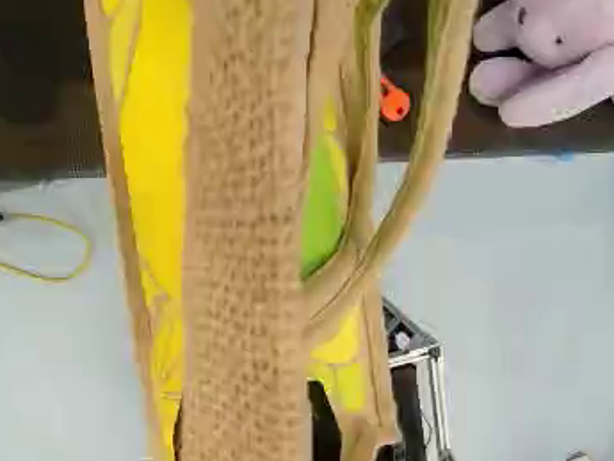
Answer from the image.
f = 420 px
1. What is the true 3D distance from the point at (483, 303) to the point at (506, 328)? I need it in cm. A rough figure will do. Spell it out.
Fourteen centimetres.
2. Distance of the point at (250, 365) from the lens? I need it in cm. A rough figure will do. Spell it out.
Eight centimetres.
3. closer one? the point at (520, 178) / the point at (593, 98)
The point at (593, 98).
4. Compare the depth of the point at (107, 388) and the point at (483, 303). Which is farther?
The point at (483, 303).
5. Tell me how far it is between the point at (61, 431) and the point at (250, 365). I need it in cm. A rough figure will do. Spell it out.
One hundred fifty-eight centimetres.
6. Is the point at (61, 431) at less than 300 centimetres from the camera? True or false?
True.
